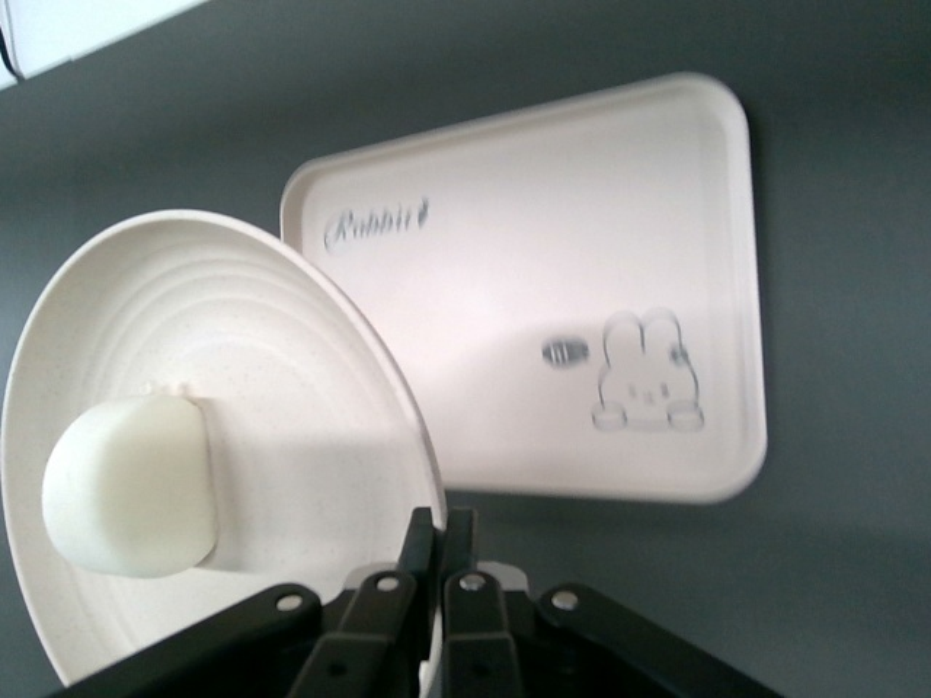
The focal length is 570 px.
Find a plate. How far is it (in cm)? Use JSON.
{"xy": [547, 261], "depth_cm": 32.9}
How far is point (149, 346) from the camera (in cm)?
20.4
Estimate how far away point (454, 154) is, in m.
0.353
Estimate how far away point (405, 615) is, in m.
0.110
